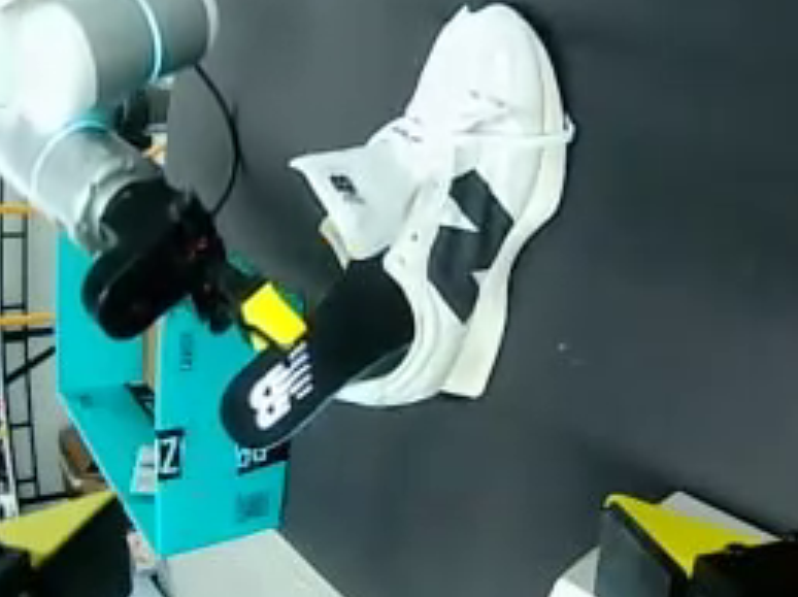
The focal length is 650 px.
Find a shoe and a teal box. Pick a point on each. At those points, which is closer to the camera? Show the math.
Shoe: at (453, 184), depth ≈ 40.9 cm
Teal box: at (211, 493), depth ≈ 64.8 cm
Depths: 40.9 < 64.8
Closer: shoe
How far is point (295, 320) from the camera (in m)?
0.426
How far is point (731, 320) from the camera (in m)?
0.332
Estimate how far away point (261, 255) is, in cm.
71.8
